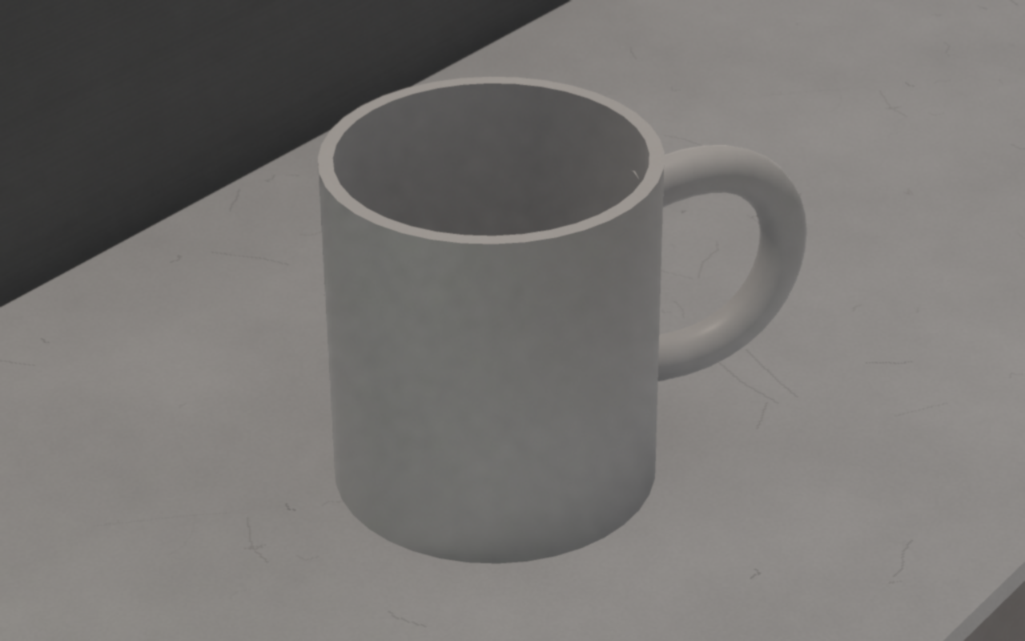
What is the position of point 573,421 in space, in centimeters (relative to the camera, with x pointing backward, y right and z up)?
(-50.3, 1.2, -2.0)

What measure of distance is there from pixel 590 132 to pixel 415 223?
0.144ft

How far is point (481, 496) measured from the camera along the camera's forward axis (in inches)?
19.99

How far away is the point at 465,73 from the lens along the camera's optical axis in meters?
0.702

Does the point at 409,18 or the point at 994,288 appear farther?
the point at 409,18

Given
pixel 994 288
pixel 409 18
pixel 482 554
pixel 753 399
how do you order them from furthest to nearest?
1. pixel 409 18
2. pixel 994 288
3. pixel 753 399
4. pixel 482 554

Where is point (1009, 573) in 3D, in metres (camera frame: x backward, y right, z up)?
(-0.513, 0.100, -0.051)

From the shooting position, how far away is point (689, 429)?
55.6 cm

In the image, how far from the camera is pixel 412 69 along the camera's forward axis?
69.3cm

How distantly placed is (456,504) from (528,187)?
0.075m

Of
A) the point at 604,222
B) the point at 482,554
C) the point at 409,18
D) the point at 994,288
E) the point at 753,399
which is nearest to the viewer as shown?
the point at 604,222

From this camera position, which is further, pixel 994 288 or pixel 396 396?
pixel 994 288

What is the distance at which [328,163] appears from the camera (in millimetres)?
503

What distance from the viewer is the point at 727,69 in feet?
2.306

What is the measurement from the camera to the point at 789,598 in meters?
0.507

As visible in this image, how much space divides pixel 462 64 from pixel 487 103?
174 mm

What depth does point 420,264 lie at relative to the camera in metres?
0.482

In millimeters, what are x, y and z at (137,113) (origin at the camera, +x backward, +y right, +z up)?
(-614, -90, 50)

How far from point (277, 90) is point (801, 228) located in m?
0.171

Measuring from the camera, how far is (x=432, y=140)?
53.6cm

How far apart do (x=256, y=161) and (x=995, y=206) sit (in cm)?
18.8

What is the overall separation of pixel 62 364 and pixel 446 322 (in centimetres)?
13.0
